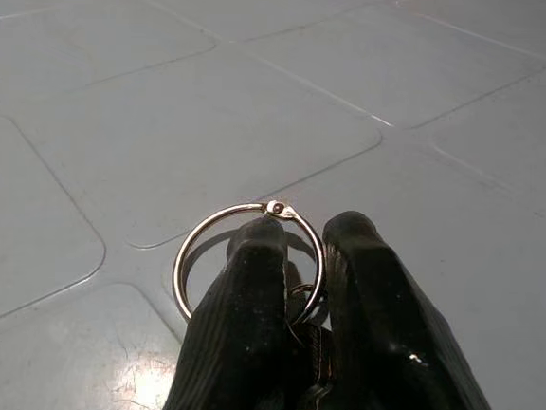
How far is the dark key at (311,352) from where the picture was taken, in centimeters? 8.6 cm
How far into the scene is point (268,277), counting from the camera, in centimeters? 7.1 cm
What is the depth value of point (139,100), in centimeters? 17.9 cm
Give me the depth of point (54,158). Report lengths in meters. 0.149 m
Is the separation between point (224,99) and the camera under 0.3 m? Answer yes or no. yes
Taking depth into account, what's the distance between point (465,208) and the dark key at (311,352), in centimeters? 7.9 cm
